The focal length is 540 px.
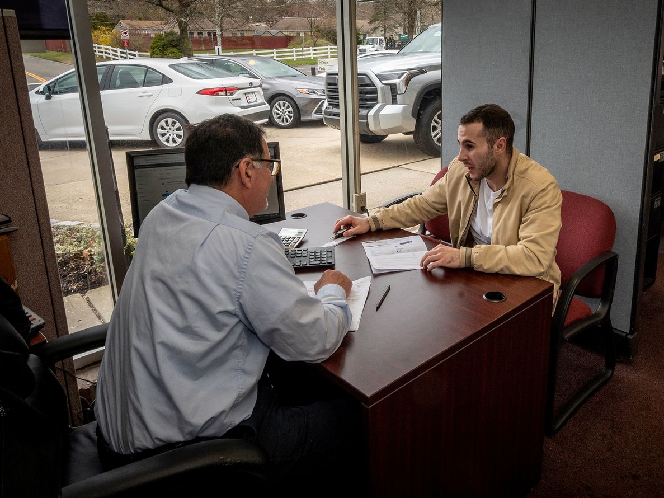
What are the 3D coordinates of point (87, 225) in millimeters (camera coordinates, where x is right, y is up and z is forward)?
(-1223, 116, 2701)

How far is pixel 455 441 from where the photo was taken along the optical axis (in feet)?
4.88

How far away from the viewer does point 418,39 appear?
12.6 feet

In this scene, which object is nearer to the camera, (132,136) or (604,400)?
(604,400)

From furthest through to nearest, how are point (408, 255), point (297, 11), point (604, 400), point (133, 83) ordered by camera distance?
point (297, 11)
point (133, 83)
point (604, 400)
point (408, 255)

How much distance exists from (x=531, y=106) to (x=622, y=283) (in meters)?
0.96

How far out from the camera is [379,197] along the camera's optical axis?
14.4 feet

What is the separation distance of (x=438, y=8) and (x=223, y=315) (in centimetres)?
326

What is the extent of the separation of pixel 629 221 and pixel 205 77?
2306mm

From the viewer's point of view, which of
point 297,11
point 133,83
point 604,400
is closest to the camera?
point 604,400

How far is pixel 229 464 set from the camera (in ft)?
3.53

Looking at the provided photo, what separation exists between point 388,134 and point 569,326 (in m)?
2.37

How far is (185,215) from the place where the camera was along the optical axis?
1.26 meters

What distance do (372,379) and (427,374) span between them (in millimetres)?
159

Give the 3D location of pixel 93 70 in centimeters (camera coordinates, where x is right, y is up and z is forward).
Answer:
(-105, 78, 237)

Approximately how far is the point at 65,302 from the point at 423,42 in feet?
9.40

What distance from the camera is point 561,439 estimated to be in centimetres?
210

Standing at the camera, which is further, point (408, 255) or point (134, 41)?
point (134, 41)

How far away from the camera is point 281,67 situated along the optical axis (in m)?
3.52

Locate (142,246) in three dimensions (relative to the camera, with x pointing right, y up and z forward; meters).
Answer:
(-0.45, 0.01, 1.29)

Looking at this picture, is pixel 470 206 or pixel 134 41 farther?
pixel 134 41

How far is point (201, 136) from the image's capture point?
132 cm

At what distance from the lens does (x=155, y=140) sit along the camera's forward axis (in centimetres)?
297
